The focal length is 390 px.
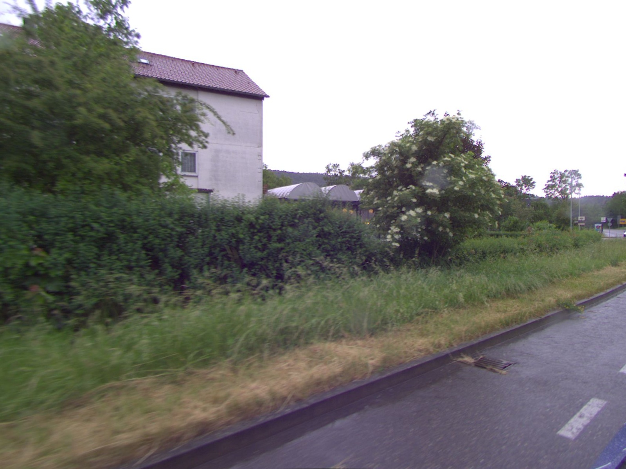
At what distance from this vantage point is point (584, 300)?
7791 millimetres

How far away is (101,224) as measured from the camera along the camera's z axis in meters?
5.64

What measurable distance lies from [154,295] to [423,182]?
21.2 feet

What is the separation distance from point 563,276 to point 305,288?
748 centimetres

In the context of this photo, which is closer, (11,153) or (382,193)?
(11,153)

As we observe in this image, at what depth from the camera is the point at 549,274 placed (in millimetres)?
9283

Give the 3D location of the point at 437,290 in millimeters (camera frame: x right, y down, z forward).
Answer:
(2274, 982, 6991)

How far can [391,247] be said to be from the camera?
9.22 metres

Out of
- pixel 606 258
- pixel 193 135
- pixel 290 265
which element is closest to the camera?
pixel 290 265

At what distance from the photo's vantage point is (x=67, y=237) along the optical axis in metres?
5.41

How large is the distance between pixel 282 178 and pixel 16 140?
7422 cm

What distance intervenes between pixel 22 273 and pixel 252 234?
341 centimetres

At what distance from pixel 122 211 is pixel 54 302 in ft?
4.81

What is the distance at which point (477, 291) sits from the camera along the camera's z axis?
280 inches

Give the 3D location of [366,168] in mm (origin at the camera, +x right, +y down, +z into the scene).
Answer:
(1526, -1790, 10889)

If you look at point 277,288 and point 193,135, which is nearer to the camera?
point 277,288

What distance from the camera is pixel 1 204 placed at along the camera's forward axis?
4.92m

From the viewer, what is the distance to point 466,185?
905cm

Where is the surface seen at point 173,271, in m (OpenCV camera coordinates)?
(-2.29, 0.58, 6.47)

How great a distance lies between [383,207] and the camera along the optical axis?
10589 millimetres

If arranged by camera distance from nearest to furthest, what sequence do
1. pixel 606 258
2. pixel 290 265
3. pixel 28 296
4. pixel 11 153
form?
pixel 28 296, pixel 11 153, pixel 290 265, pixel 606 258

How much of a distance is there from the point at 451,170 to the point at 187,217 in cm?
763

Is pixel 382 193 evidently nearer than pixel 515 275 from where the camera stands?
No
